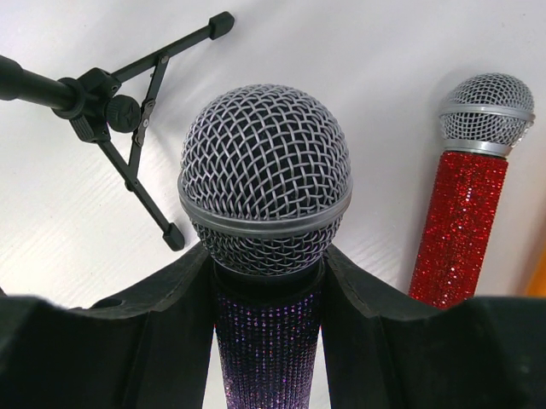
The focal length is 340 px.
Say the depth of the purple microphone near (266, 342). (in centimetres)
Roughly 11.1cm from the viewpoint.
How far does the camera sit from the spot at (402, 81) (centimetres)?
I'd estimate 23.7cm.
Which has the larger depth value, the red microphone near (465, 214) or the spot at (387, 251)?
Looks like the spot at (387, 251).
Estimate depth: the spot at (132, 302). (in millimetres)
It's 75mm away.
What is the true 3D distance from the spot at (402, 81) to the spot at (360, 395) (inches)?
8.7in or so.
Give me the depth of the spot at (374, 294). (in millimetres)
I'd estimate 84mm.
